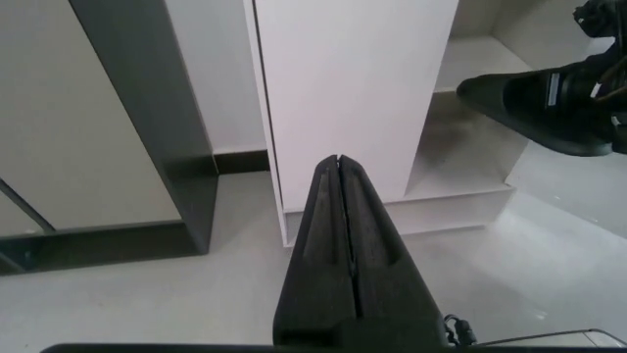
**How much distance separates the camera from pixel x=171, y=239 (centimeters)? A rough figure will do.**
65 centimeters

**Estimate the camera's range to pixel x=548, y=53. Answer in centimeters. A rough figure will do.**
49 centimeters

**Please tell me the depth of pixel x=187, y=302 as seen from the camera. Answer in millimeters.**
595 millimeters

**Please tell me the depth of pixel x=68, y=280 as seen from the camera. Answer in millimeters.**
626 millimeters

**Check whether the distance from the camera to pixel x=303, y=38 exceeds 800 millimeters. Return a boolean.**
false

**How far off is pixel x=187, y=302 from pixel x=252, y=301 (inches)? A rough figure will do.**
5 inches

